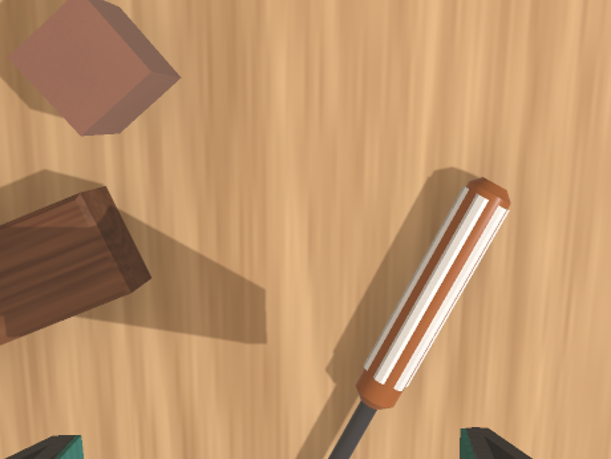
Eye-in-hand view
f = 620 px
<question>Give me the range from the camera to the screwdriver at (412,327). In inches, please. A rough figure will do. Return JSON.</question>
<answer>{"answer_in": 7}</answer>
<question>Distance from the block at (5,282) to the screwdriver at (412,327)? In inches, please. A rough figure will do. Return JSON.</question>
<answer>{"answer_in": 5}</answer>
<question>Estimate depth: the spot at (527,282). In inches, please. A rough figure will do. Return JSON.</question>
<answer>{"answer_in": 8}</answer>
<question>How far is the spot at (101,326) from where the picture was taken? In inches, please. A rough figure will do. Return JSON.</question>
<answer>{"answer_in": 8}</answer>
<question>Report the depth value at the block at (5,282). In inches, please. A rough figure will do. Return JSON.</question>
<answer>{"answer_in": 7}</answer>
<question>In this photo, does the spot at (423,366) lie less than 10 inches from the point the shot was taken from? Return JSON.</question>
<answer>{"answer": true}</answer>
